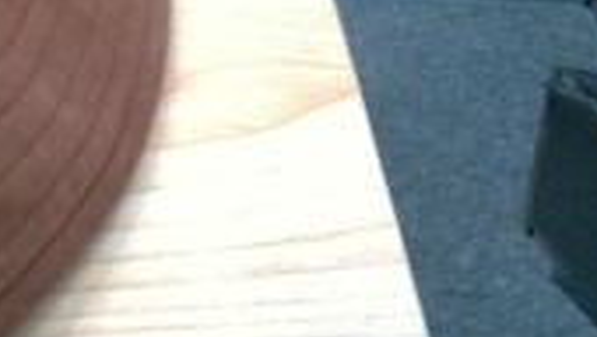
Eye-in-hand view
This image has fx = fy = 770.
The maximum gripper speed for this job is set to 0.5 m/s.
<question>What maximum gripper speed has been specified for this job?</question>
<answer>0.5 m/s</answer>
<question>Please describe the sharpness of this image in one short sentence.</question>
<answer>The image is somewhat blurry and lacks fine detail.</answer>
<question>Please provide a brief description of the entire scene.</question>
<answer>A brown object with a rounded edge and curved lines lies at the left on a pale, wood-grained surface. To the right of that surface is a dark blue-grey, carpet-like area. A dark, angular object is partly visible at the right edge.</answer>
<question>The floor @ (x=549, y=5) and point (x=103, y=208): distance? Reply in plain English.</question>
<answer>As the crow flies, the floor @ (x=549, y=5) to point (x=103, y=208) is 128.8 cm.</answer>
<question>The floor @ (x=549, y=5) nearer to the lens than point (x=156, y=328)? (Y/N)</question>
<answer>N</answer>
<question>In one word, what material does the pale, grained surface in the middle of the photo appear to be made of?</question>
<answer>Wood</answer>
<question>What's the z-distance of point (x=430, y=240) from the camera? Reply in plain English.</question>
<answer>Point (x=430, y=240) has a depth from the camera of 96.9 cm.</answer>
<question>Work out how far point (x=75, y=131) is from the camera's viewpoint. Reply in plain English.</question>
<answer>In this image, the depth of point (x=75, y=131) is roughly 15.8 cm.</answer>
